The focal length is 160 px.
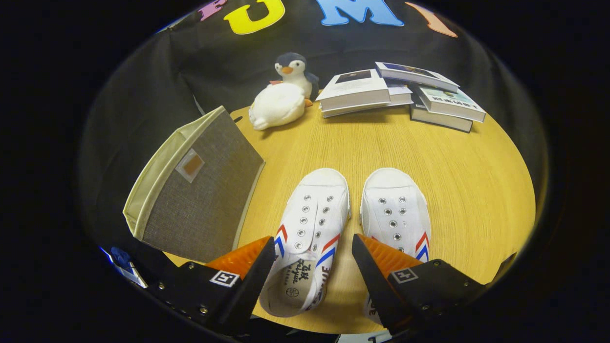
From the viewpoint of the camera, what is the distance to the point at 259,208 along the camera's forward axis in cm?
28.9

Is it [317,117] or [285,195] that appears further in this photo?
[317,117]

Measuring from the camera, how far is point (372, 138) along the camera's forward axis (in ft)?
0.99

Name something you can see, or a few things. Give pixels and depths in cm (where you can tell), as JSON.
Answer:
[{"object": "round wooden tabletop", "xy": [464, 189]}, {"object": "white plush toy", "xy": [277, 106], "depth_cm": 38.2}, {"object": "storage box", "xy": [200, 199], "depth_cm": 19.2}, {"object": "plush penguin", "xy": [294, 72], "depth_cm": 41.0}]

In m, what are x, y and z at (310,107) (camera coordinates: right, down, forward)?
(0.016, -0.234, 0.471)

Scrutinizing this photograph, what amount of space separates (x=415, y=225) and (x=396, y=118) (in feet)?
0.96

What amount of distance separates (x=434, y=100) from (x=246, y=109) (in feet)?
2.54

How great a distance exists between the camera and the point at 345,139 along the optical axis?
325 millimetres

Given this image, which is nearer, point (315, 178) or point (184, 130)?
point (315, 178)

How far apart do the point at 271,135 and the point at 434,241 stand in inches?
18.38

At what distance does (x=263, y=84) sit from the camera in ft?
2.23

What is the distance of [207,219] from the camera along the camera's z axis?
0.20 m

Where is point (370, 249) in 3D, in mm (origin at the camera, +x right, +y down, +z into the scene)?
(51, 71, 104)

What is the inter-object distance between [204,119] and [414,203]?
1.166ft

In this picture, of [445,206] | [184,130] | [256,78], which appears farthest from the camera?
[256,78]

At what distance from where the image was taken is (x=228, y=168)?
25.6 cm

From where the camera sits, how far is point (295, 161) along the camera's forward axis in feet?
1.10

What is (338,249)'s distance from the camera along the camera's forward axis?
19.3 cm
